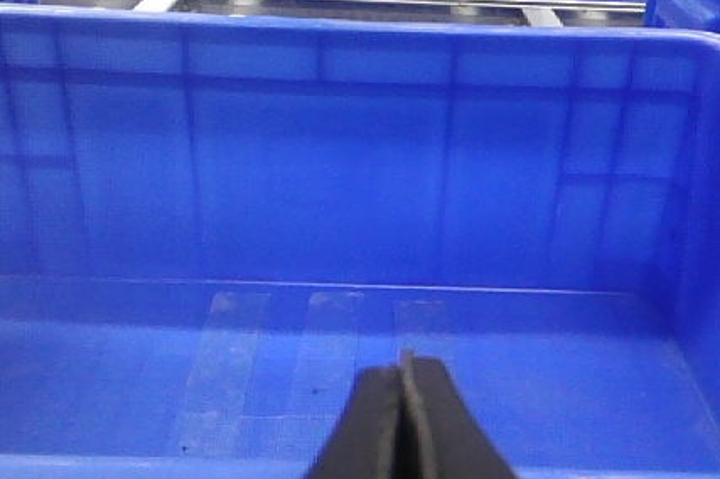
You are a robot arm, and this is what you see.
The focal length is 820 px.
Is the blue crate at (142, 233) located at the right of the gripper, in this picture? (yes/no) No.
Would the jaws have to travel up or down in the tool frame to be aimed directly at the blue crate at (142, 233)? Down.
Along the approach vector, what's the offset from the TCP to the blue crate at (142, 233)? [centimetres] ~30.8 cm.
